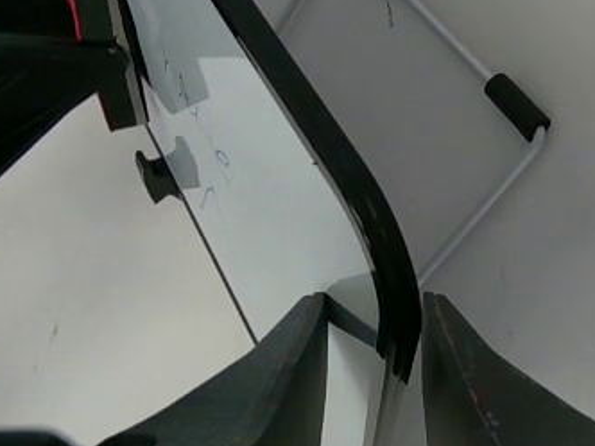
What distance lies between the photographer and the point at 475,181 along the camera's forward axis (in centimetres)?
25.9

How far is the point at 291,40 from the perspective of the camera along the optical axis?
0.342 meters

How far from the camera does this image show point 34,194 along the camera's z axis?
1.840 feet

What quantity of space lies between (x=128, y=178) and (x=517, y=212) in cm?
28.0

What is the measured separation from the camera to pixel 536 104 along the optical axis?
0.241 meters

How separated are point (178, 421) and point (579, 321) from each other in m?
0.178

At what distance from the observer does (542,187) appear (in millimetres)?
238

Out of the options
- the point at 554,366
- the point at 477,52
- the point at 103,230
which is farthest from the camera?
the point at 103,230

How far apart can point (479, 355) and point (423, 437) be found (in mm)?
180

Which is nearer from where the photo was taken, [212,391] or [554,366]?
[212,391]

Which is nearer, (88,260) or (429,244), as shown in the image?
(429,244)

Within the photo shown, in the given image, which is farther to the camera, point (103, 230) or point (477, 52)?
point (103, 230)

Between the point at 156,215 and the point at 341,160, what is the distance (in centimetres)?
31.2

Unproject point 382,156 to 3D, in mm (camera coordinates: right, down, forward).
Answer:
(36, -28, 294)

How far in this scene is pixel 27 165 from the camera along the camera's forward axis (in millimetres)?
575

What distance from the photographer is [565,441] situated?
71mm

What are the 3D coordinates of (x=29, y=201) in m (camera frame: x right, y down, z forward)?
(-0.206, -0.017, 0.569)

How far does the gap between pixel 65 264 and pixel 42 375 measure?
0.296ft

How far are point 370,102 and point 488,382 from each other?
0.221 meters

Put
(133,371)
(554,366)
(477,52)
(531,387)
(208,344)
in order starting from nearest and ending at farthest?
(531,387) < (554,366) < (477,52) < (208,344) < (133,371)

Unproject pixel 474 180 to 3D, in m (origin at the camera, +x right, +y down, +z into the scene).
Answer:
(0.067, -0.016, 0.259)

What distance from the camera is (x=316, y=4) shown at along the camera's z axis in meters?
0.330

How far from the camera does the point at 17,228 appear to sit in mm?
585
